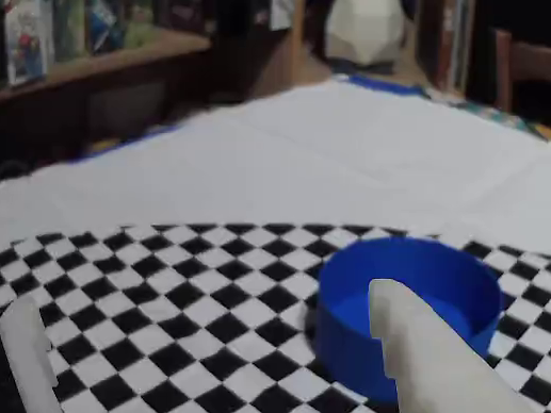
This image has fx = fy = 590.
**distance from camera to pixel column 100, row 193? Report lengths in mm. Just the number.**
470

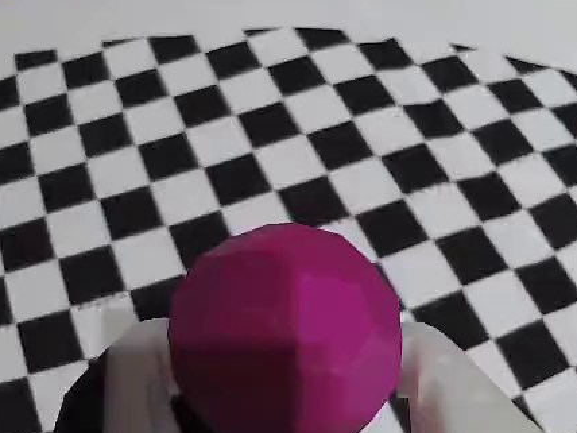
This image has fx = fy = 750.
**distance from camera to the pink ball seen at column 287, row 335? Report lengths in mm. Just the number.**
106

